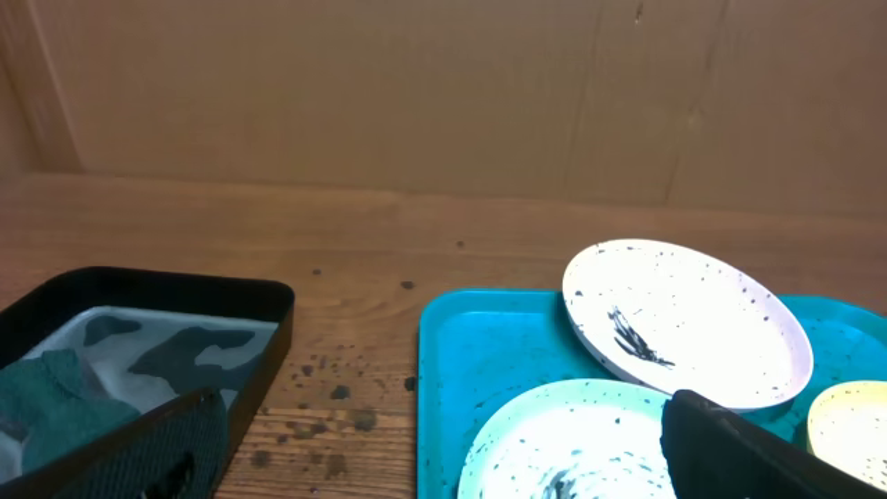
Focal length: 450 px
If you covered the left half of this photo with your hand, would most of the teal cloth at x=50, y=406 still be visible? no
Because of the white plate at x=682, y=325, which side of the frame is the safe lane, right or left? left
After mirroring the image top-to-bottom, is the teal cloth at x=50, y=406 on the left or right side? left
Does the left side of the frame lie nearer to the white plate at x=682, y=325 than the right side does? no
